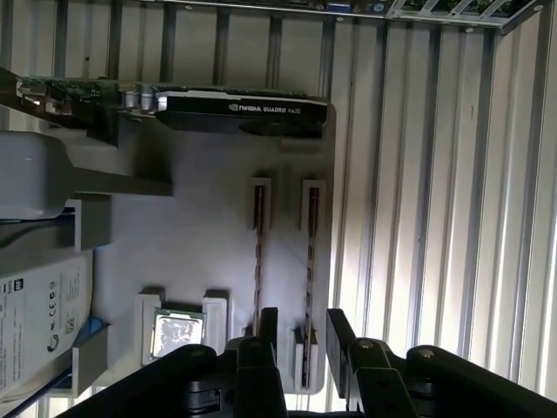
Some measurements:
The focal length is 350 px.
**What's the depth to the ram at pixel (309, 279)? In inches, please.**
9.8

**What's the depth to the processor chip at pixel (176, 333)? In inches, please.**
9.4

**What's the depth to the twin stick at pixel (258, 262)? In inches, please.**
9.5

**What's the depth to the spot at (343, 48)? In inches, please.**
9.8

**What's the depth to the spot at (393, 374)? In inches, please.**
3.6

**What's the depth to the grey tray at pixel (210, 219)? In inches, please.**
9.7

